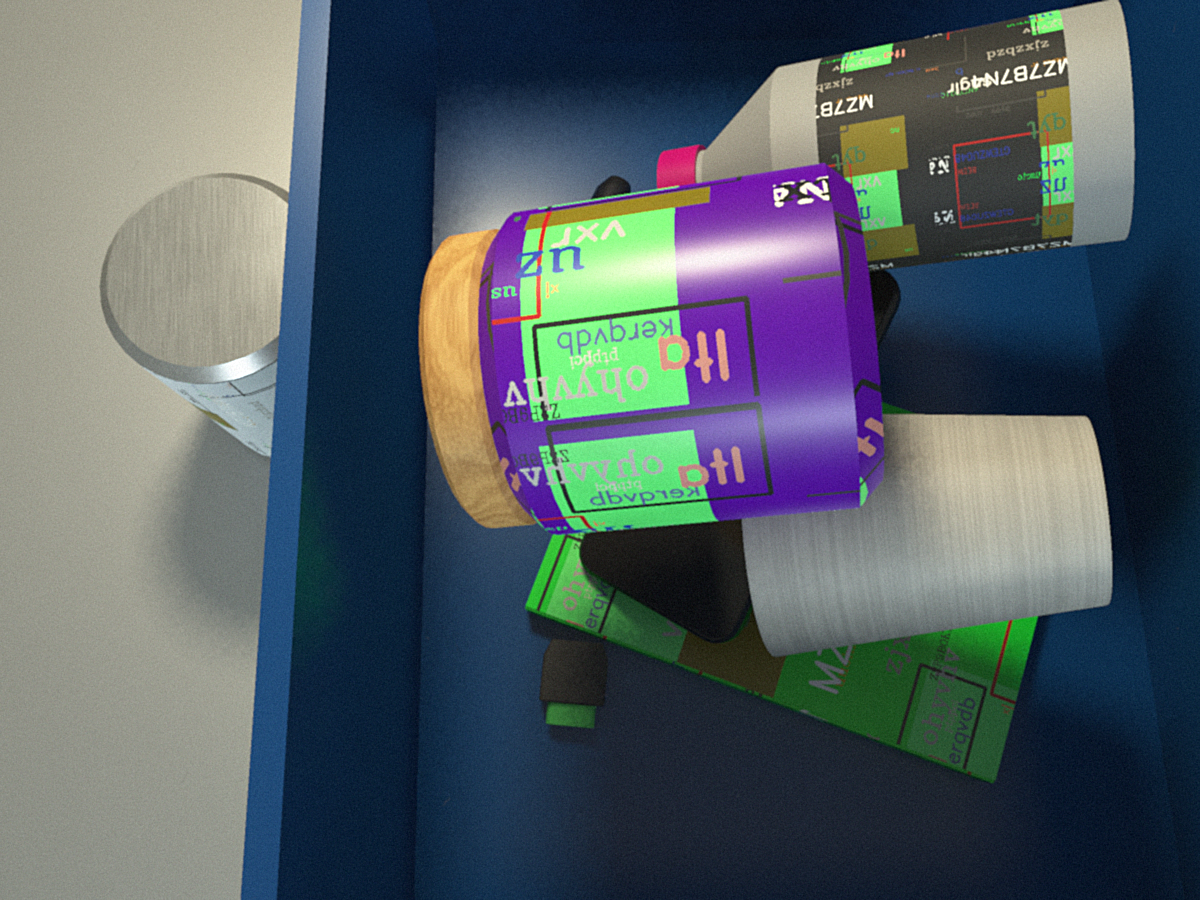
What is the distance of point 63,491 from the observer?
422mm

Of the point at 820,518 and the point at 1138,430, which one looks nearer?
the point at 820,518

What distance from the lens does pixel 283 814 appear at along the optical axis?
9.01 inches

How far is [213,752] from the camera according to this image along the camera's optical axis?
395 mm

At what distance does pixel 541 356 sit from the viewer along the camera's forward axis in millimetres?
228

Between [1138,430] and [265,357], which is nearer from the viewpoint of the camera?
[265,357]

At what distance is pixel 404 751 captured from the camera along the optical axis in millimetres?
365

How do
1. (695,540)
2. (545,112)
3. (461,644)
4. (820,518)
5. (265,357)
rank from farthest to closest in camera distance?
(545,112) → (461,644) → (695,540) → (265,357) → (820,518)

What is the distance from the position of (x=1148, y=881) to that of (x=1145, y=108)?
29.2 centimetres

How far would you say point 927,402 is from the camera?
42.5 cm

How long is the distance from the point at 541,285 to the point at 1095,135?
0.530 feet

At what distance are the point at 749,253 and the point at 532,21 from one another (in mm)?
284

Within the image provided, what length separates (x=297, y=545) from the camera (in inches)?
9.57

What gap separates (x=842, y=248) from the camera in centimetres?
21.8

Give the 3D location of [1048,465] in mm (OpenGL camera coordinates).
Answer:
(120, -4, -272)

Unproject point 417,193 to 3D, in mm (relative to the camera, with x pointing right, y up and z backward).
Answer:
(-74, 103, -411)

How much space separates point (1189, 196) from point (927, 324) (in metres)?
0.106
